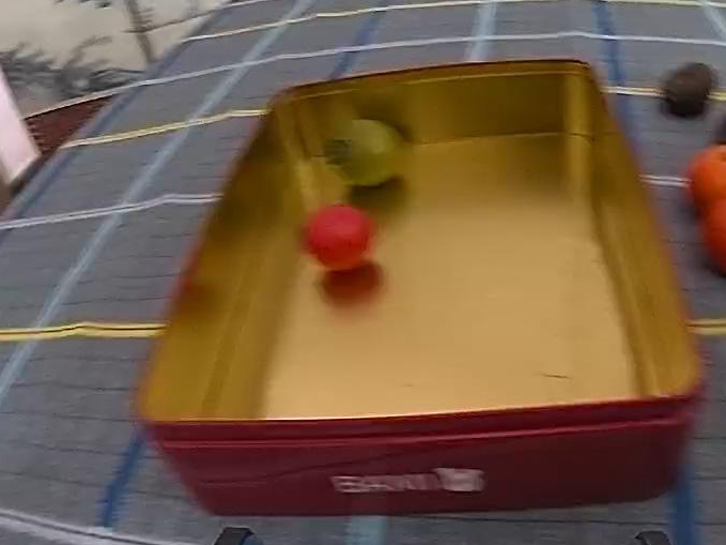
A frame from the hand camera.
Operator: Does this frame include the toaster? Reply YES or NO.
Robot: NO
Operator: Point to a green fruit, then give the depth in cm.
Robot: x=368, y=151, 32 centimeters
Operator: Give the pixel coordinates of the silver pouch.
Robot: I don't see any silver pouch in this image.
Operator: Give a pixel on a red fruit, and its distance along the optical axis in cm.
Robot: x=339, y=237, 28 centimeters
